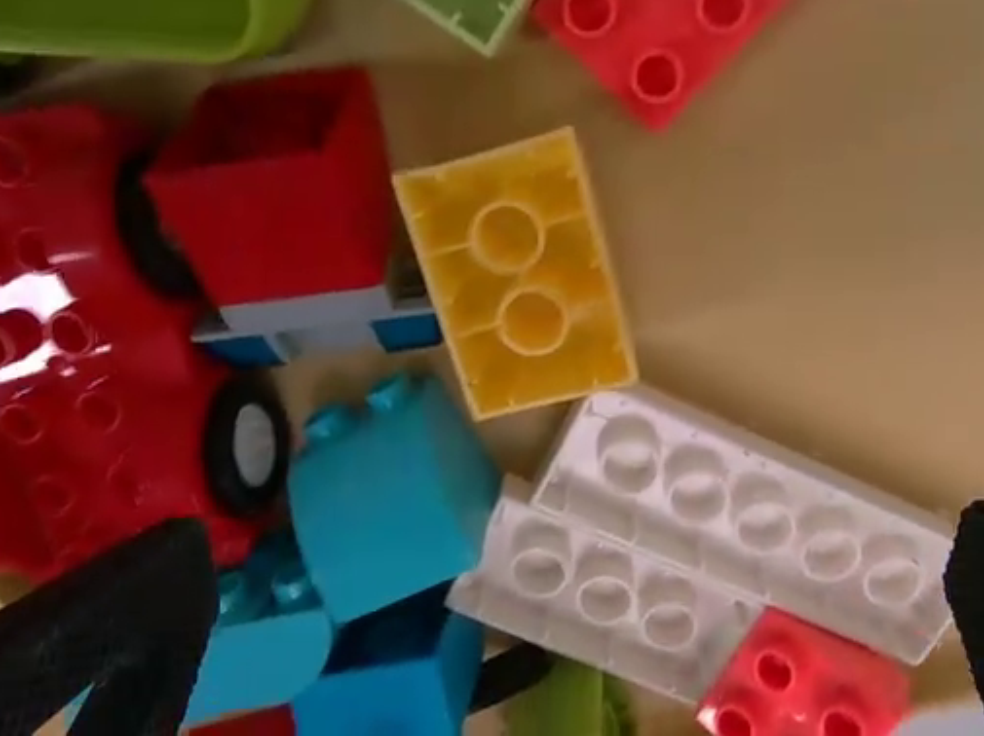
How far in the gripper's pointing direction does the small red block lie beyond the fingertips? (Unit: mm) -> 36
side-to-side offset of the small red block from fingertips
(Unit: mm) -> 47 to the right
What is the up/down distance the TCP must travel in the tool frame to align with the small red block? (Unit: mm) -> 75 down
